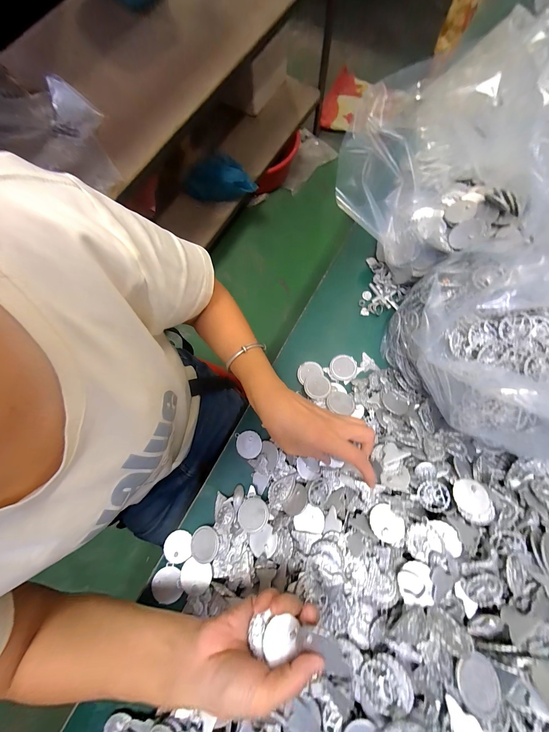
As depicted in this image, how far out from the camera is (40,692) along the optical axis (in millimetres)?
244

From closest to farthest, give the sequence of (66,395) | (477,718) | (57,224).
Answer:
(57,224) → (66,395) → (477,718)

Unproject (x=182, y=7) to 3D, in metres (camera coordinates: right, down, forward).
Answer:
(-0.292, -1.145, 0.818)

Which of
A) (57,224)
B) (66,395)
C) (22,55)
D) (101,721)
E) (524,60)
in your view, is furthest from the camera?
(22,55)

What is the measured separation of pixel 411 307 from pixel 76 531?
459 mm

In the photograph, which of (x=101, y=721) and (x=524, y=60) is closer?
(x=101, y=721)

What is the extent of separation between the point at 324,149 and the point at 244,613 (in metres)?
1.764

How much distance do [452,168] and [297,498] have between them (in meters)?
0.543

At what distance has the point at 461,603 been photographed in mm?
262

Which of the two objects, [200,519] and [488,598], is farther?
[200,519]

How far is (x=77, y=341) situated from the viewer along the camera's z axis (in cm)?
18.6

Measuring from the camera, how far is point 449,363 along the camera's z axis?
0.293m

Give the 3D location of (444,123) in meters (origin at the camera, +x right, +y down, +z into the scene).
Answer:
(0.307, -0.439, 0.463)

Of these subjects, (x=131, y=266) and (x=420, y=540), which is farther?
(x=420, y=540)

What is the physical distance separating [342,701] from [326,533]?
0.138 metres

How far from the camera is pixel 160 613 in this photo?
0.875 ft

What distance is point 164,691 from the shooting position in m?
0.220

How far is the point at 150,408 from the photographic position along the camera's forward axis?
0.811ft

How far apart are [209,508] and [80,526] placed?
0.519 ft

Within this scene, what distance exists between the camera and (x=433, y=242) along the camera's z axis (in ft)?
1.187

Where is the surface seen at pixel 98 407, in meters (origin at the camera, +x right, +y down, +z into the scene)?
(-0.143, 0.034, 0.208)

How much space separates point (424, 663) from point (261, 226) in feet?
4.723

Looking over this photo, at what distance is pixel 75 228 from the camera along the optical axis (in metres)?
0.162
